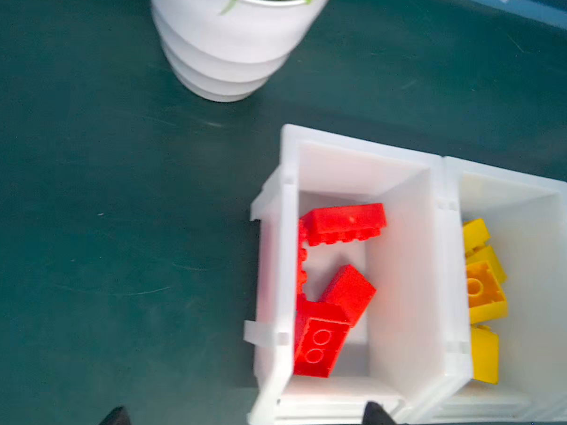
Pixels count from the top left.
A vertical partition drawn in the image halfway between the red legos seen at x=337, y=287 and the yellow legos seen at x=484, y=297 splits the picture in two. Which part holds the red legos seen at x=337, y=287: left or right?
left
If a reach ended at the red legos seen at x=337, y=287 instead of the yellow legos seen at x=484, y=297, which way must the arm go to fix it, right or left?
right
